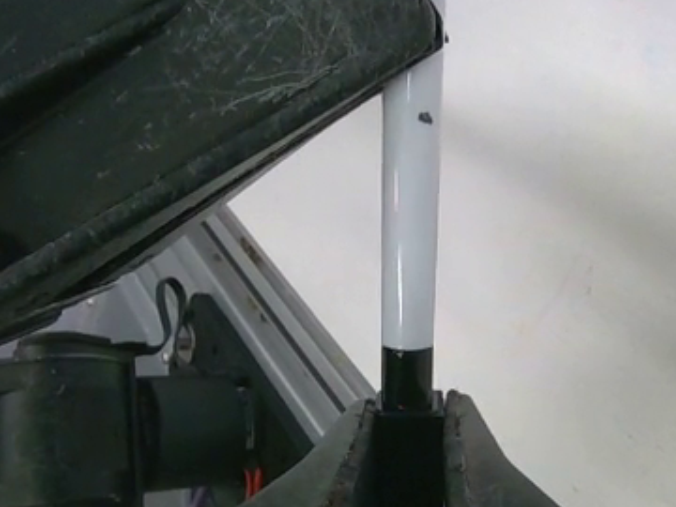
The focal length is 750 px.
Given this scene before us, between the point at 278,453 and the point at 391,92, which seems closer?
the point at 391,92

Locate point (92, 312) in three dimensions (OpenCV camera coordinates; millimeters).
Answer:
(-204, 51, 654)

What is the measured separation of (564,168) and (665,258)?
5.5 cm

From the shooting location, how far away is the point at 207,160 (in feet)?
0.363

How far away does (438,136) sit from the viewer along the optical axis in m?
0.124

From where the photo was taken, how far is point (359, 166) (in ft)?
1.223

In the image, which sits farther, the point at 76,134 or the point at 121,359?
the point at 121,359

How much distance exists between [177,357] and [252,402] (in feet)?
0.343

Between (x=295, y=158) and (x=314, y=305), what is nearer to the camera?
(x=314, y=305)

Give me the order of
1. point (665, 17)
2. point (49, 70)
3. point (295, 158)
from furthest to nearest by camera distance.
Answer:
1. point (295, 158)
2. point (665, 17)
3. point (49, 70)

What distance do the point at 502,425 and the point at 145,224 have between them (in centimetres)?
20.6

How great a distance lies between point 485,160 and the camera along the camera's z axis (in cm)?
30.2

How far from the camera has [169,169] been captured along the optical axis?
0.367 feet

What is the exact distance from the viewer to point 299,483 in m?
0.097

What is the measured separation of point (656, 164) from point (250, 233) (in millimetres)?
273

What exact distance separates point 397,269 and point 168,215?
3.8 cm

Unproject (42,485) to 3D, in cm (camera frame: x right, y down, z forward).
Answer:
(-12.4, 9.8, 32.3)

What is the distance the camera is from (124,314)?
60.8 cm

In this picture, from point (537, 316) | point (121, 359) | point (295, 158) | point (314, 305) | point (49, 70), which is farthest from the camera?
point (295, 158)

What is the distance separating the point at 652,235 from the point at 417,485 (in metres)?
0.149

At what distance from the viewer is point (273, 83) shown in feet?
0.363

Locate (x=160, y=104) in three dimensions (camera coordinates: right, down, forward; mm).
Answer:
(-25, -21, 112)

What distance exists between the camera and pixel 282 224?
0.430m
